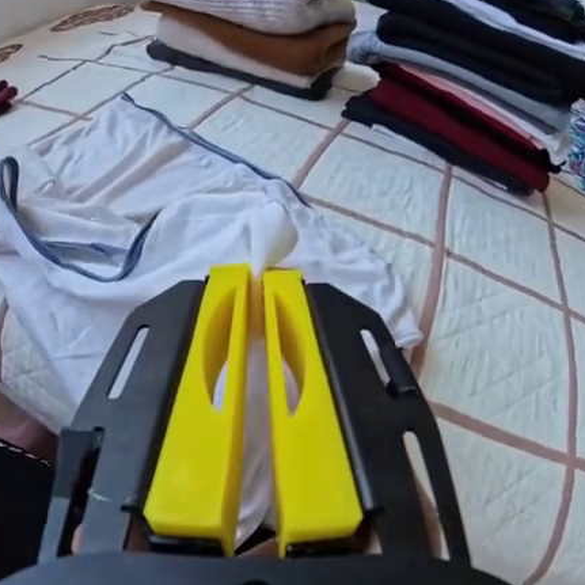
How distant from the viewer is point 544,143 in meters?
0.438

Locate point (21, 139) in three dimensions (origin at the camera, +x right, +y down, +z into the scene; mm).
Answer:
(-379, -226, 432)

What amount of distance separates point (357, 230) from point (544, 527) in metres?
0.331

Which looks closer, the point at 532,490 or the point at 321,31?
the point at 532,490

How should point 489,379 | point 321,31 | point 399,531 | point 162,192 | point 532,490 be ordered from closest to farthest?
1. point 399,531
2. point 532,490
3. point 489,379
4. point 162,192
5. point 321,31

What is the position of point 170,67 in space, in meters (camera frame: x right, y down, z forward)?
(-0.219, -0.424, 0.621)

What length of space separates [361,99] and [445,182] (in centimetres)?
19.4

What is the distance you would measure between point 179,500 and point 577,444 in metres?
0.381

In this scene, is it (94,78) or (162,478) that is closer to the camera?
(162,478)

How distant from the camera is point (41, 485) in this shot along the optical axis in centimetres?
23.9

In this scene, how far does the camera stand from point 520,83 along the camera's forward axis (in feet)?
1.298

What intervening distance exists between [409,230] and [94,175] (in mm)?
357

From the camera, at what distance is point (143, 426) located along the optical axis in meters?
0.069

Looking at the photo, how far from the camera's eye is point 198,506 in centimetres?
5.8

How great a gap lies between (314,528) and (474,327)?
1.098 feet

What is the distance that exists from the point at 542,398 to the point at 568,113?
358 mm

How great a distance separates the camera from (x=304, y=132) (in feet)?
1.679

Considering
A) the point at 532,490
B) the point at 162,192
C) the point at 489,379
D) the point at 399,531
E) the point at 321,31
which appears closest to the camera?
the point at 399,531

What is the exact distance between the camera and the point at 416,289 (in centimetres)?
35.5

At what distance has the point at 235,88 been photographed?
0.577 m

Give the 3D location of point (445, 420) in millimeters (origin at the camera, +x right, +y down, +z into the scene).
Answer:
(125, 100, 283)

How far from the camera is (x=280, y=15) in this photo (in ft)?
1.617

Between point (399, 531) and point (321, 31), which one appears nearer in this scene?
point (399, 531)
